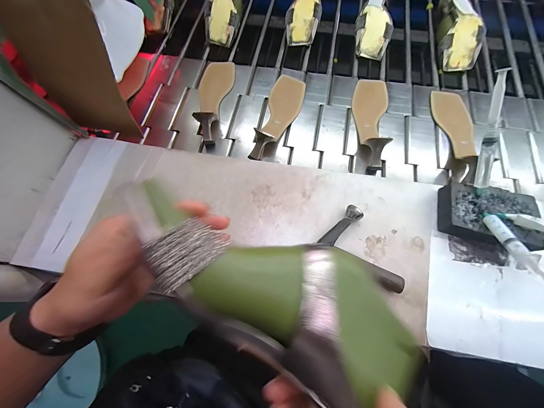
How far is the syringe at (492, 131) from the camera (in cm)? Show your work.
Opposite edges: (505, 67), (479, 193)
Actual span: about 18.1 cm
Span in pixels = sqrt((505 - 479)^2 + (193 - 67)^2) = 129 px
Focal length: about 230 px
Distance = focal length * actual span / span in pixels = 230 * 18.1 / 129 = 32.3 cm
